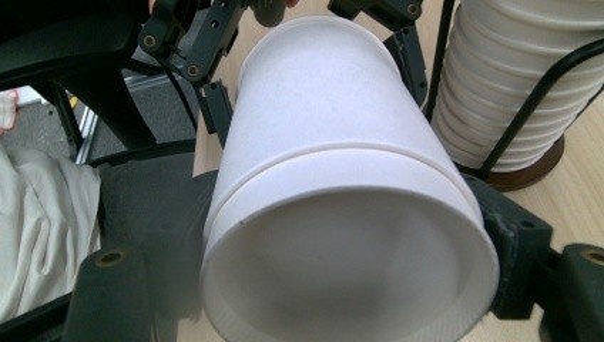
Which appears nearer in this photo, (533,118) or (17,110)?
(533,118)

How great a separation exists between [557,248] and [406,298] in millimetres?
202

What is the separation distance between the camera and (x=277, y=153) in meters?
0.060

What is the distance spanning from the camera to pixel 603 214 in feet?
0.717

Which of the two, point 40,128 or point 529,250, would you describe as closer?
point 529,250

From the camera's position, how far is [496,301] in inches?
2.89

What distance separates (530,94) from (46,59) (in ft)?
1.582

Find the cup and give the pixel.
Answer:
[342,214]

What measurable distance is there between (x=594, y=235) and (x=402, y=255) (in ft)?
0.747

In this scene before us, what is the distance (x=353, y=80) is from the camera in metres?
0.078

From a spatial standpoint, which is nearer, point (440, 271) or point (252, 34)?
point (440, 271)

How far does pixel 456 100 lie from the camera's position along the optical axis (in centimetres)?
20.7

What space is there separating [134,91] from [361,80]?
1.566m

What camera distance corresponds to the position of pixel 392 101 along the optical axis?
0.076m

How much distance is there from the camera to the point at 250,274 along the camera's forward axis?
0.076 meters

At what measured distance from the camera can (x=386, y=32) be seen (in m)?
0.352

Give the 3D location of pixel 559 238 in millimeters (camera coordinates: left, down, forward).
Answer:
(-181, 48, 216)

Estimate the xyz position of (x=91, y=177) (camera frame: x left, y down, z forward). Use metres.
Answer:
(0.260, 0.009, 0.382)
